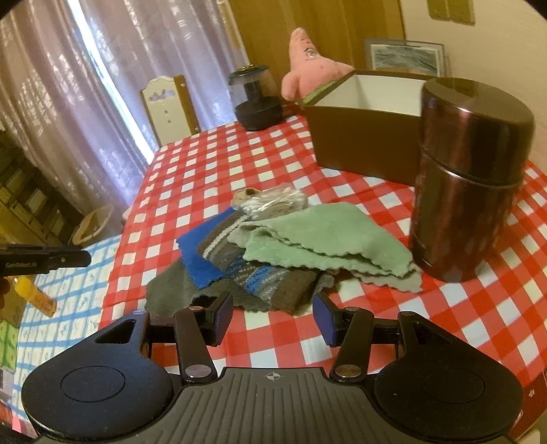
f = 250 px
viewer distance to the green cloth @ (321, 239)	0.278 m
viewer distance to the surface at (387, 178)	0.365 m
viewer distance to the surface at (118, 218)	1.748 m
viewer distance to the surface at (166, 297)	0.317 m
viewer distance to the surface at (175, 256)	0.379 m
viewer distance to the surface at (294, 151)	0.497 m
the surface at (452, 182) depth (from camera)	0.164 m
